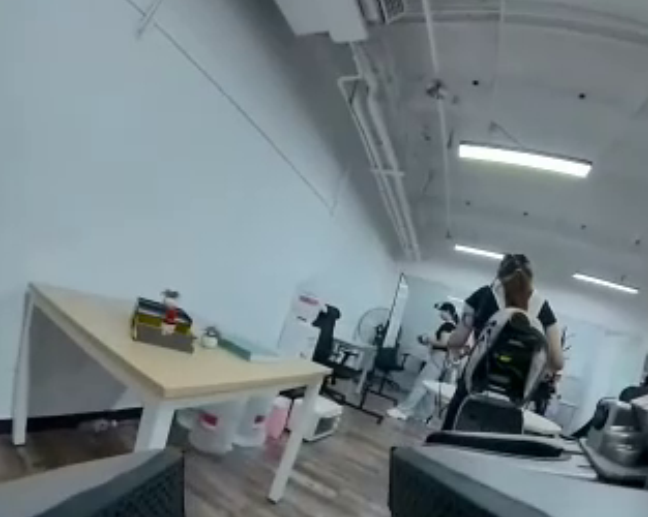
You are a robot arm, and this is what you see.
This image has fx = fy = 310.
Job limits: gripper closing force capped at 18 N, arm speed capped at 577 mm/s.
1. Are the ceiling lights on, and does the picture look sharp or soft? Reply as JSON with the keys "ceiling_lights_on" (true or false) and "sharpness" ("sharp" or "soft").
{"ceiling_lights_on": true, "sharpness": "soft"}
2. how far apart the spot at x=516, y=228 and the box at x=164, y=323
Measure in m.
6.33 m.
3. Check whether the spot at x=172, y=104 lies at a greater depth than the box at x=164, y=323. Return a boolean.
True
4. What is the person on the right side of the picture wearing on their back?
A backpack
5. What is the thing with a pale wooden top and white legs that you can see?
A table
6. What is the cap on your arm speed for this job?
My arm speed is capped at 577 mm/s.
